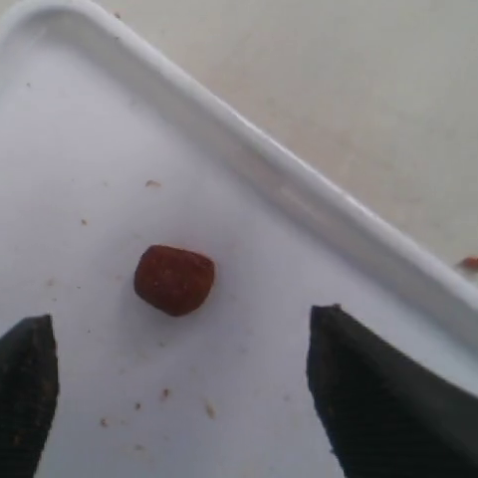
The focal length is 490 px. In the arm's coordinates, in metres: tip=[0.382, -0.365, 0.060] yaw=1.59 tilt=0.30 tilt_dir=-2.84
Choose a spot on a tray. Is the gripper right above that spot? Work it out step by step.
Tray: pixel (76, 151)
Spot straight below the gripper: (191, 293)
Error right in the image ~ -0.048 m
Error up in the image ~ 0.053 m
Image right, in the arm's axes = (cos(yaw), sin(yaw)) = (cos(1.59), sin(1.59)) = (-0.019, 1.000)
Image up, in the arm's axes = (-sin(yaw), cos(yaw)) = (-1.000, -0.019)
Move = error right * image right + error up * image up = -0.048 * (-0.019, 1.000) + 0.053 * (-1.000, -0.019) = (-0.052, -0.049) m
New position = tip + move = (0.382, -0.365) + (-0.052, -0.049) = (0.330, -0.414) m
Length of the move = sqrt((-0.052)**2 + (-0.049)**2) = 0.071 m
Lined up (within 0.02 m)? 0.071 >= 0.02, so no
